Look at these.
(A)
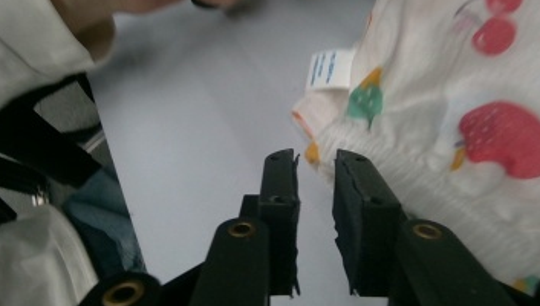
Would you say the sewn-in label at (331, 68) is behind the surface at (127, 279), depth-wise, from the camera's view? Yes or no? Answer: yes
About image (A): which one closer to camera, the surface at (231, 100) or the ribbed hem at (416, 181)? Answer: The nearer to the camera, of the surface at (231, 100) and the ribbed hem at (416, 181), is the ribbed hem at (416, 181).
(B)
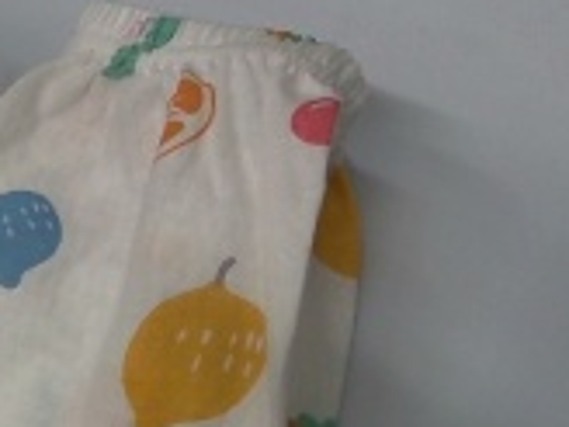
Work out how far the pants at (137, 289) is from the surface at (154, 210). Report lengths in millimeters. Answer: Taking depth into account, the pants at (137, 289) and the surface at (154, 210) are 19 millimeters apart.
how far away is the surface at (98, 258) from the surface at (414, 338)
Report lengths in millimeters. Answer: The straight-line distance between the surface at (414, 338) and the surface at (98, 258) is 81 millimeters.
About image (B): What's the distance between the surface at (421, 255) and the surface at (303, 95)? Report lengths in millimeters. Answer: Measured point to point, the surface at (421, 255) and the surface at (303, 95) are 52 millimeters apart.
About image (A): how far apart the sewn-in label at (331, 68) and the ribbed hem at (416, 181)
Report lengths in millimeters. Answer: Between the sewn-in label at (331, 68) and the ribbed hem at (416, 181), the distance is 90 millimeters.
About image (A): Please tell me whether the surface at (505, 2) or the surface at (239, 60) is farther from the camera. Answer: When the surface at (505, 2) and the surface at (239, 60) are compared by camera distance, the farther is the surface at (239, 60).
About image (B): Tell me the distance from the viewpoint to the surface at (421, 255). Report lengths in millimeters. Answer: The distance from the camera to the surface at (421, 255) is 199 millimeters.
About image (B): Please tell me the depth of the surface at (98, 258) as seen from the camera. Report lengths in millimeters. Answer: The distance from the camera to the surface at (98, 258) comes out to 196 millimeters.
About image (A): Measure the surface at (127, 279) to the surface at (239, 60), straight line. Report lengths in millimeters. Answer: The straight-line distance between the surface at (127, 279) and the surface at (239, 60) is 185 millimeters.
